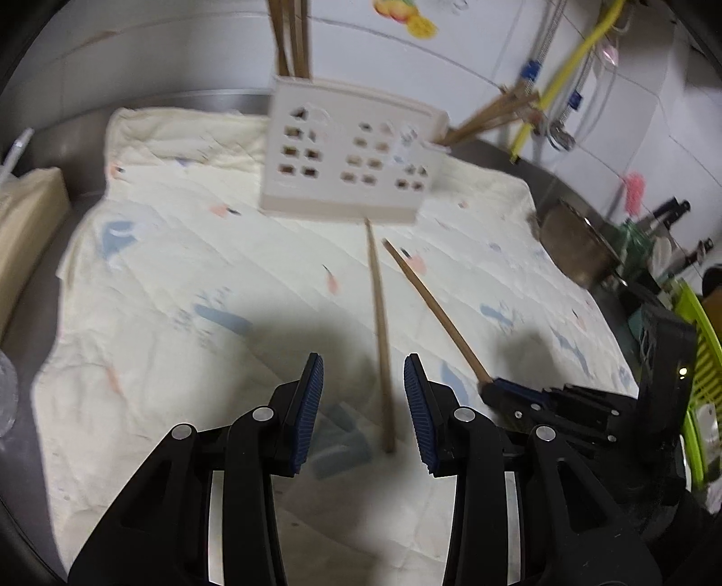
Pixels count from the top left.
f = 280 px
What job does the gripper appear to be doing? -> It seems to be picking up chopsticks to put them in the holder.
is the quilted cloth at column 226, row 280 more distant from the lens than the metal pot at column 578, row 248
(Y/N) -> N
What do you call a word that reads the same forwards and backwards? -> A palindrome.
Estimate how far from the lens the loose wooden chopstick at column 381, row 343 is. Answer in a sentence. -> The loose wooden chopstick at column 381, row 343 is at a depth of 20.3 cm.
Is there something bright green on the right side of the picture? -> Yes, a green basket.
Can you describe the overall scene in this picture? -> A black gripper reaches over a pale quilted cloth with a scattered pattern, in what looks like a kitchen with white tiled walls. Thin wooden sticks lie on the cloth in front of a pale holder with square holes, which has more sticks in it. Off to the right are a metal pot, a bright green basket and some dark-handled utensils.
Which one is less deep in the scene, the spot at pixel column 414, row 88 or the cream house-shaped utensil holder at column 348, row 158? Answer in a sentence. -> The spot at pixel column 414, row 88 and the cream house-shaped utensil holder at column 348, row 158 differ in depth, and the closer of them is the cream house-shaped utensil holder at column 348, row 158.
